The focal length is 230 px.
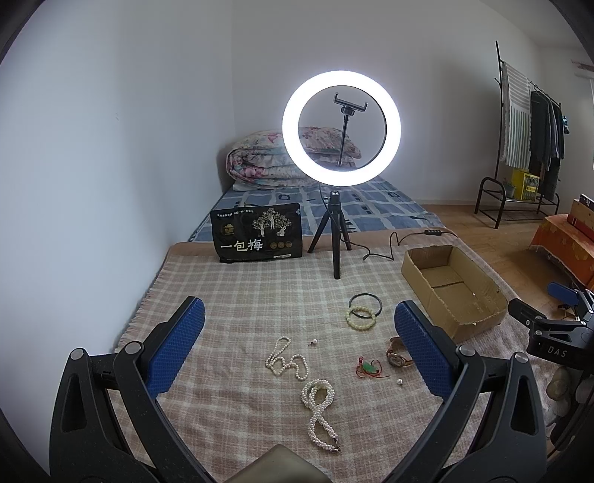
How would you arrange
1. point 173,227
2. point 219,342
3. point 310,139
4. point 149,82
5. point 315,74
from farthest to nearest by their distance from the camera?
point 315,74 > point 310,139 > point 173,227 > point 149,82 > point 219,342

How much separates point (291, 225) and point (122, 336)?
0.498 metres

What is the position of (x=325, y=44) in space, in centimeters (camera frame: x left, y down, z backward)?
(-21.3, -145.6, -122.5)

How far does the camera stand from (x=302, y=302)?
0.481m

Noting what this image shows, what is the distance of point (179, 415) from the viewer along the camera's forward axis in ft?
0.794

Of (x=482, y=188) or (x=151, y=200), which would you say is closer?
(x=151, y=200)

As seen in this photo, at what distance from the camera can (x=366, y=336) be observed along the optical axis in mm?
391

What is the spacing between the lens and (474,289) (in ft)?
1.415

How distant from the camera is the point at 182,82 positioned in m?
0.638

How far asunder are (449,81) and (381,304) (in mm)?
2096

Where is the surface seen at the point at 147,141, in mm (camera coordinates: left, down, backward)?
(421, -278, -501)

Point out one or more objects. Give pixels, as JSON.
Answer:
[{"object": "strand", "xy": [300, 358]}]

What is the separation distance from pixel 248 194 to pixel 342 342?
1012 mm

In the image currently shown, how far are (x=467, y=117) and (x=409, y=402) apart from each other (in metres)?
2.313

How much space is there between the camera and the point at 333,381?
314 mm

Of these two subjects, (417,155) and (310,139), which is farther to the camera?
(417,155)

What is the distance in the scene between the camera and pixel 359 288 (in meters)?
0.507

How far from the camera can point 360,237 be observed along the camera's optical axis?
0.714m
